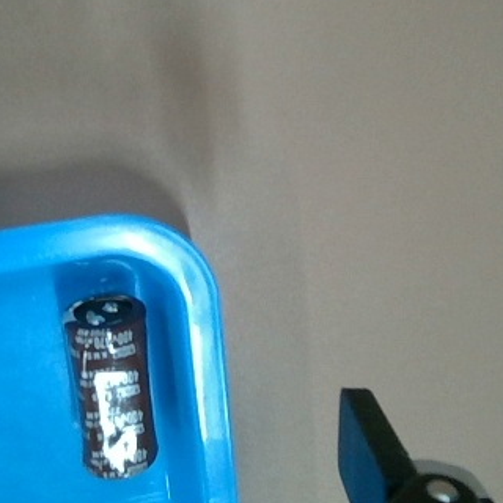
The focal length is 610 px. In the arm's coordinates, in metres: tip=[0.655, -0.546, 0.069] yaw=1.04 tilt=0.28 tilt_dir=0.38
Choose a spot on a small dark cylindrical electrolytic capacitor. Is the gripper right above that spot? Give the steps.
Small dark cylindrical electrolytic capacitor: at (104, 326)
Going straight down, the gripper lands at: (138, 340)
Error right in the picture ≈ -0.012 m
Error up in the picture ≈ 0.006 m
Picture right, in the arm's axes = (cos(yaw), sin(yaw)) = (cos(1.04), sin(1.04)) = (0.506, 0.862)
Picture up, in the arm's axes = (-sin(yaw), cos(yaw)) = (-0.862, 0.506)
Move = error right × picture right + error up × picture up = -0.012 × (0.506, 0.862) + 0.006 × (-0.862, 0.506) = (-0.011, -0.007) m
Target = tip + move = (0.655, -0.546) + (-0.011, -0.007) = (0.644, -0.553) m
Distance to move = √((-0.011)² + (-0.007)²) = 0.013 m
Lined up (within 0.02 m)? 0.013 < 0.02, so yes
